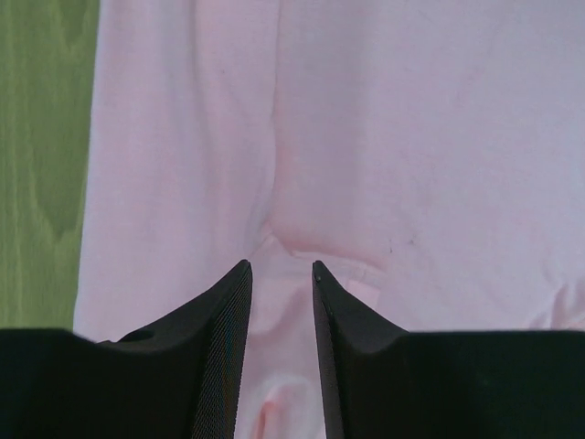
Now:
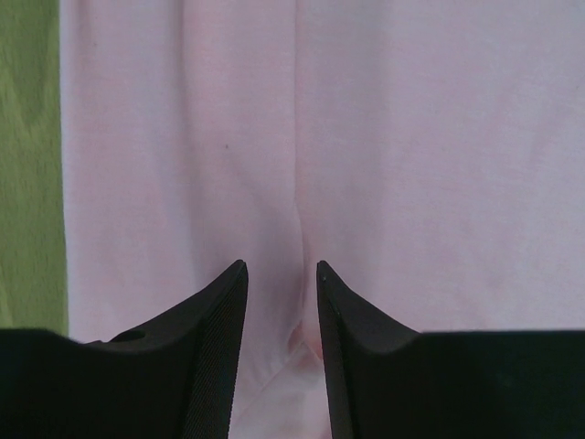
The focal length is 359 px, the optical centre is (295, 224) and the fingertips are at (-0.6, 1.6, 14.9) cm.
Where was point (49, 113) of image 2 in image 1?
[85, 37]
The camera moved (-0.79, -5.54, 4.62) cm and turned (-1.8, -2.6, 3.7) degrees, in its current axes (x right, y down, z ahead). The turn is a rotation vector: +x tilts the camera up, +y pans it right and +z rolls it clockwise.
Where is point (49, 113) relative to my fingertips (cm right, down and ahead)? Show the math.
Same point in image 1: (85, 37)
Lens distortion: small
Without the rotation = (85, 37) rotated by (1.8, 2.6, -3.7) degrees = (91, 41)
Disparity in y = 41 − 113 = -72 px
Pixels from centre = 41 − 224 = -183 px
Depth = (focal length × move down − pixels from centre × move ahead) / disparity = (359 × (-5.54) − (-183) × 4.62) / (-72) = (-1988.86 − (-845.46)) / (-72) = -1143.4 / (-72) = 15.9 cm
Right of the camera ≈ -11.1 cm
Down from the camera ≈ -4.9 cm
From the fingertips = (right, down, depth) − fingertips = (-11.1, -4.9, 15.9) − (-0.6, 1.6, 14.9) = (-10.5, -6.5, 1.0) cm
Between the fingers? no
